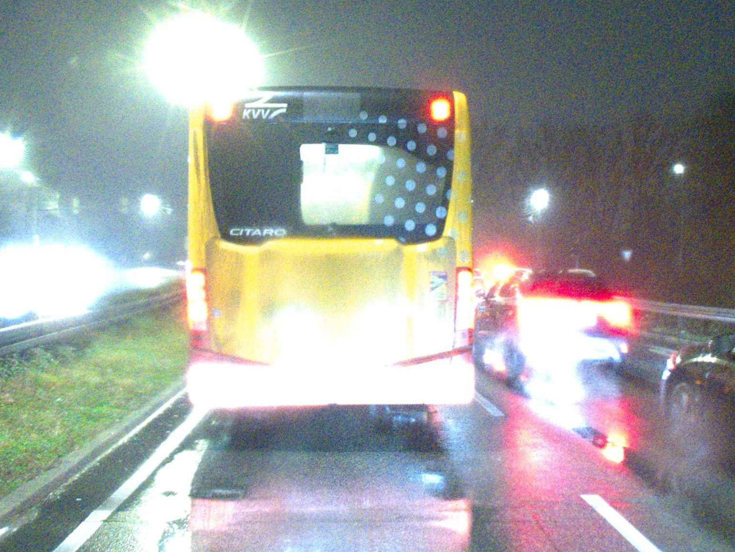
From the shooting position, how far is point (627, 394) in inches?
396

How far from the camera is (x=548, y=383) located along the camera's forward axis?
10.4 m

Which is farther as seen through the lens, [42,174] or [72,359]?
[42,174]

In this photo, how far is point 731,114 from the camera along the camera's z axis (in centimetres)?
3598

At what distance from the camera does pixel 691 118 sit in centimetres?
4497

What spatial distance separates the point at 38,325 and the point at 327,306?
16.5 ft

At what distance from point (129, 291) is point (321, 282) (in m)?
13.6

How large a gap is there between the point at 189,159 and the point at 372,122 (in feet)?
5.07

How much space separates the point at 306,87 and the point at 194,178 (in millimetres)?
1197

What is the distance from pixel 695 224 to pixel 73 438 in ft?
119

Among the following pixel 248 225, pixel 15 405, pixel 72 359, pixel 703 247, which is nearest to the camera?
pixel 248 225

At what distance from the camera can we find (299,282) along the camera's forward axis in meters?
6.48

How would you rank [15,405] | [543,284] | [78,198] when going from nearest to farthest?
[15,405] → [543,284] → [78,198]

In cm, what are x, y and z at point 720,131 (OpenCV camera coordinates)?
(1626, -633, 3586)

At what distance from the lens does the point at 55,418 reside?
7225 millimetres

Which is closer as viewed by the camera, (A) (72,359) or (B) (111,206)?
(A) (72,359)

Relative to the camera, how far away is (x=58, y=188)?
6622 cm

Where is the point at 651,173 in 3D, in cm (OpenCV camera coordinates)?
(1380, -475, 3790)

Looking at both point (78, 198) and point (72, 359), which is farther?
point (78, 198)

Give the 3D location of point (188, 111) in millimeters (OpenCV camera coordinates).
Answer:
(-1478, -1294, 6390)

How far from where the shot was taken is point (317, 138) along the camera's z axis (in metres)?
6.48

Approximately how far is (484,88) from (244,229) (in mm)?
2379

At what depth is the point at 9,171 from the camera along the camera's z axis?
202 feet
